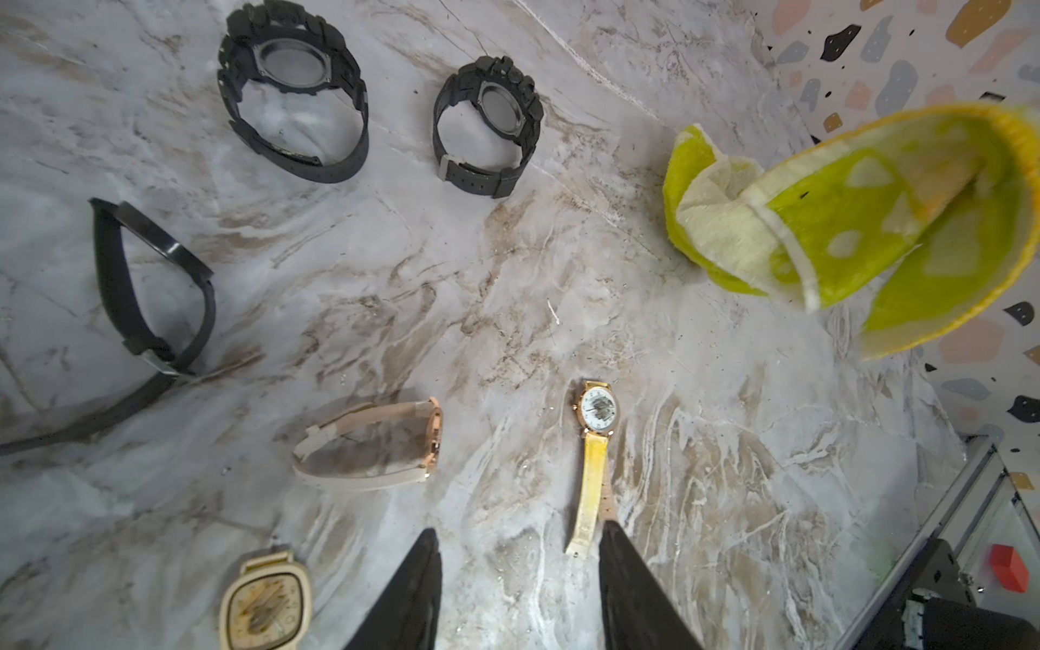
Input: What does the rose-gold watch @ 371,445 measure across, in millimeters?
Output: About 42mm.
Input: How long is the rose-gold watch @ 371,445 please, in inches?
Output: I'd put the rose-gold watch @ 371,445 at 2.7in.
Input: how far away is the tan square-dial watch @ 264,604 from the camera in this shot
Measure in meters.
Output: Roughly 0.161m from the viewpoint.
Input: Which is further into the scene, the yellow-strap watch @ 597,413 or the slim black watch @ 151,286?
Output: The yellow-strap watch, by depth.
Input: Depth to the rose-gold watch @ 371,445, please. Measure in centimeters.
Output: The camera is 19.8cm from the rose-gold watch @ 371,445.
